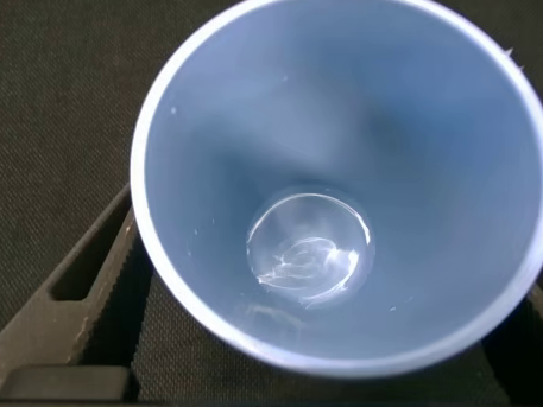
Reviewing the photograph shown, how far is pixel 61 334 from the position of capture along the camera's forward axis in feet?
0.233

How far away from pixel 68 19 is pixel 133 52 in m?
0.048

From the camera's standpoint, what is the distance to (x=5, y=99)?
0.199m

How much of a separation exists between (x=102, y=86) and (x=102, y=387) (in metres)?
0.174

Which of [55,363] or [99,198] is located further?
[99,198]

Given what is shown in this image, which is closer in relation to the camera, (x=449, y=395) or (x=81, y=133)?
(x=449, y=395)

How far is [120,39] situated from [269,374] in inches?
7.28

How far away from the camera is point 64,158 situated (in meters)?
0.186

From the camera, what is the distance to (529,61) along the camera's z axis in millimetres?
181

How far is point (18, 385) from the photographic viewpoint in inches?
2.45

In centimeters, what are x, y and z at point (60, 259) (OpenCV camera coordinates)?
(-9.5, 2.5, 17.1)

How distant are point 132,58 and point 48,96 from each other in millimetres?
48

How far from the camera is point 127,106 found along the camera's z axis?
0.193 metres

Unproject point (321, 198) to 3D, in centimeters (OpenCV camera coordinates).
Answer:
(2.0, -0.2, 15.3)

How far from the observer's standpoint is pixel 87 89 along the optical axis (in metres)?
0.198

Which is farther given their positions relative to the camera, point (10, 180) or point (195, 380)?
point (10, 180)

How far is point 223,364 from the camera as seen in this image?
0.505 ft

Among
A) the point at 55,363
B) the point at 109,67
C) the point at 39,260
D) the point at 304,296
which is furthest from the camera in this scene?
the point at 109,67

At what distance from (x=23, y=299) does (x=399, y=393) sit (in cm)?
16.2

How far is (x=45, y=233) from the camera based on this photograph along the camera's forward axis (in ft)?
0.575

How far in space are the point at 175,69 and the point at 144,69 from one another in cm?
14.1

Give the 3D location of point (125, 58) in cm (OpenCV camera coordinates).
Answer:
(-7.8, -7.7, 20.2)

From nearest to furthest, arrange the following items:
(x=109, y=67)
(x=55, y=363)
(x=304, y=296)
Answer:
1. (x=55, y=363)
2. (x=304, y=296)
3. (x=109, y=67)
